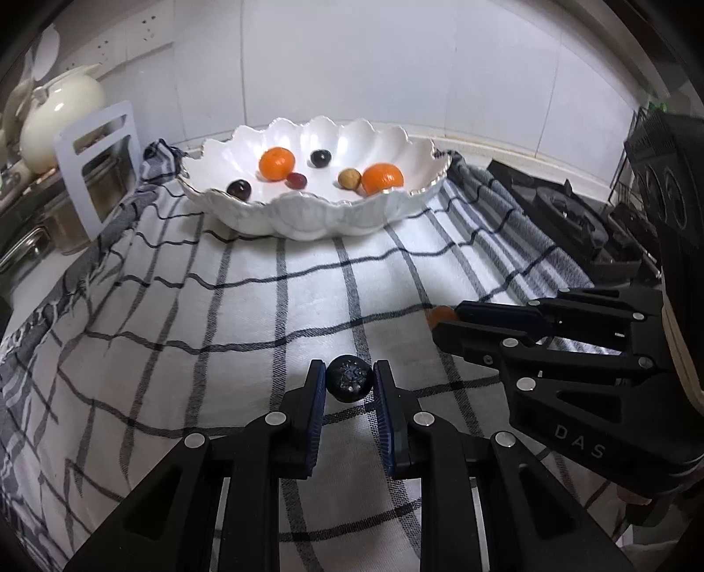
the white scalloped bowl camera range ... 171 millimeters
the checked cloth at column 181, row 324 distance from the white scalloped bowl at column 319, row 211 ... 127 millimeters
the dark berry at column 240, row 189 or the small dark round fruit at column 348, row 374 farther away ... the dark berry
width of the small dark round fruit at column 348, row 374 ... 22 millimeters
